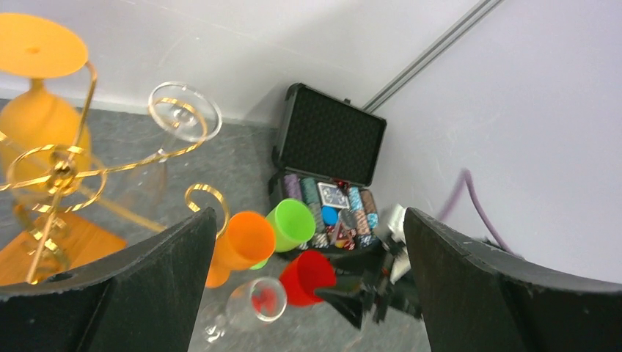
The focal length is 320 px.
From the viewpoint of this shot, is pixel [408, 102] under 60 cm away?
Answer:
No
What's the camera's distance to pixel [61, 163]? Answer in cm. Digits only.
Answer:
22.5
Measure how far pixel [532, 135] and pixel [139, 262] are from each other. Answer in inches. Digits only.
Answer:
32.9
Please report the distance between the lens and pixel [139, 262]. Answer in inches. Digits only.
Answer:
3.4
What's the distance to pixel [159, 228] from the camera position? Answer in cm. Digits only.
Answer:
57.2
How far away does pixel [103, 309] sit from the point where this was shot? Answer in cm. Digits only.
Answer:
6.8
